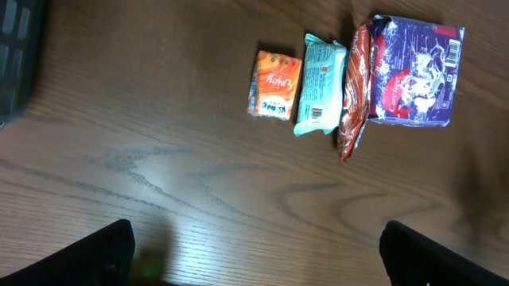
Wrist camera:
Sweeping your gaze from the left side of the picture, which of the teal packet at x=320, y=102 or the purple pack would you notice earlier? Answer in JSON.
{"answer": "the teal packet"}
Which way should the gripper drift, right or left, to bump into the purple pack? Answer in JSON.
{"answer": "right"}
